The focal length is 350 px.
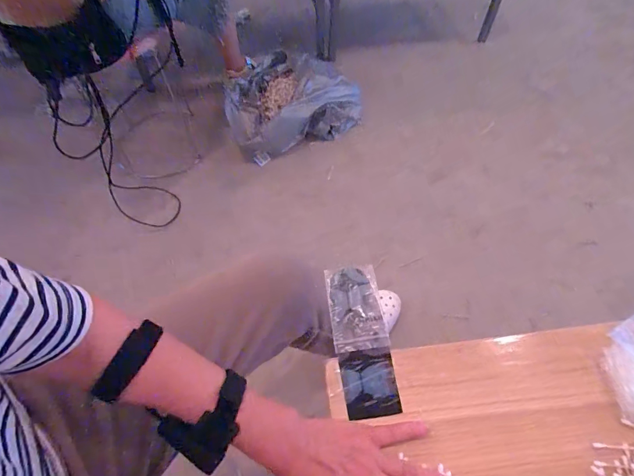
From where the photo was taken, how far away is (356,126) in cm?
134.1

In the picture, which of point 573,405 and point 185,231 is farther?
point 185,231

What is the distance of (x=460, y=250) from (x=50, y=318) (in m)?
1.001

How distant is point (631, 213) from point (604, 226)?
0.088 meters

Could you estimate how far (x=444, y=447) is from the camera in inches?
14.48

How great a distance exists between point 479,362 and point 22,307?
43.7cm

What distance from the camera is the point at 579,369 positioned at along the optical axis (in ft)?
1.336

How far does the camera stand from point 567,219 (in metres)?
1.174

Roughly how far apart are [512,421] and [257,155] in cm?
111.9

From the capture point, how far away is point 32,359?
0.821ft

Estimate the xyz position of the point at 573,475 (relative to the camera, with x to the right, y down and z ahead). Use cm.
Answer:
(25.8, 23.8, 35.3)

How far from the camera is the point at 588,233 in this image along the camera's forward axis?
1.115m

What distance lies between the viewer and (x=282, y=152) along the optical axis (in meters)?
1.287

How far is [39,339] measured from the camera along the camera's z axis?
0.247 m

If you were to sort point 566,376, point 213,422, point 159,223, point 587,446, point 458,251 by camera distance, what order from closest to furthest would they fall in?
point 213,422 → point 587,446 → point 566,376 → point 458,251 → point 159,223

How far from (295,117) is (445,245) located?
2.174ft

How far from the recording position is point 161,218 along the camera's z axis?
1155mm

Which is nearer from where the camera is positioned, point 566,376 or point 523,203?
point 566,376

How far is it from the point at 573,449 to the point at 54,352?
49.4 centimetres

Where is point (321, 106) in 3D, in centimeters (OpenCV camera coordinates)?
(1.5, -46.6, 124.1)

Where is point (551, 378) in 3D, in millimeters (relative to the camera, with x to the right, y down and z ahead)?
(270, 162, 404)

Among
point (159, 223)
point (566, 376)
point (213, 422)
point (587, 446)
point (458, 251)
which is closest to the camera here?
point (213, 422)
